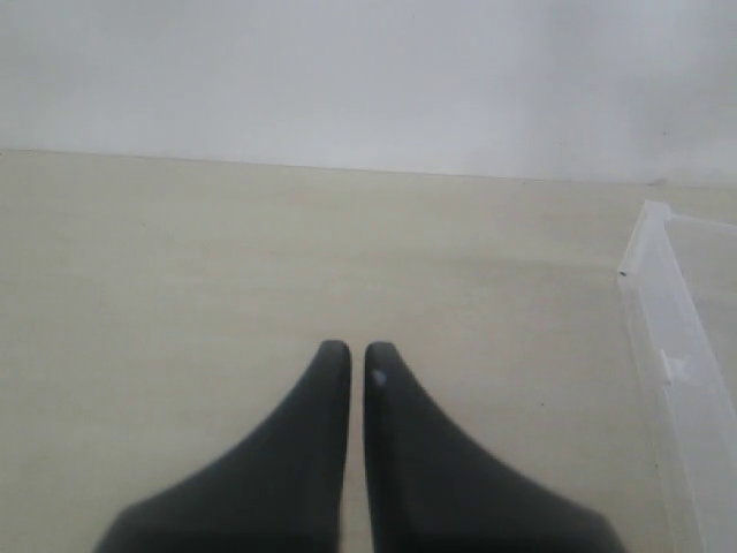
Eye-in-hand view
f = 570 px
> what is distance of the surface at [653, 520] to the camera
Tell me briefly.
Roughly 27.8cm from the viewpoint.
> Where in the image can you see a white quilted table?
No white quilted table in view, so I can't say.
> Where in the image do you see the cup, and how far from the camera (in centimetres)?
I can't see the cup here.
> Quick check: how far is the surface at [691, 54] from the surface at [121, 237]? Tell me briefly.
roughly 49.4cm
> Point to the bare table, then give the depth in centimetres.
[174, 288], 41.1cm
